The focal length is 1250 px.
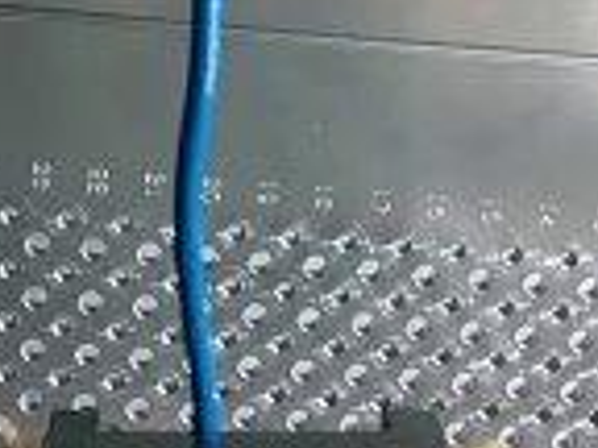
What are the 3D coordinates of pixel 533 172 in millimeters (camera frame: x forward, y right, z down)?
(447, 82, -18)

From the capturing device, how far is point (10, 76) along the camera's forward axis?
0.427m

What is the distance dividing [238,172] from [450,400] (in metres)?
0.117

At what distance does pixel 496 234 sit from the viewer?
45.1cm

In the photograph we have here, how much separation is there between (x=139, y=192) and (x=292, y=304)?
0.069 metres

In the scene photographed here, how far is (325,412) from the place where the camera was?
46.3 cm

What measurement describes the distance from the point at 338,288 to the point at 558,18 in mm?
119

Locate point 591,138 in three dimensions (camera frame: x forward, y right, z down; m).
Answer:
(0.445, 0.101, -0.029)

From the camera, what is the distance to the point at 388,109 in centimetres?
43.8

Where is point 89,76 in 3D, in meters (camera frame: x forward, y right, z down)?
(0.429, -0.072, -0.050)

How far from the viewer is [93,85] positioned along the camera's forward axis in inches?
16.90

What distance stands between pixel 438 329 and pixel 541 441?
0.061 m

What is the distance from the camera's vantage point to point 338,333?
1.494 feet

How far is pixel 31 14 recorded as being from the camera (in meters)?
0.425

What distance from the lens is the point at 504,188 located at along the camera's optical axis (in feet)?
1.467

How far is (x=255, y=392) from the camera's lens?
45.9cm

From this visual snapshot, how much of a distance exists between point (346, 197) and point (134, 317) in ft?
0.288
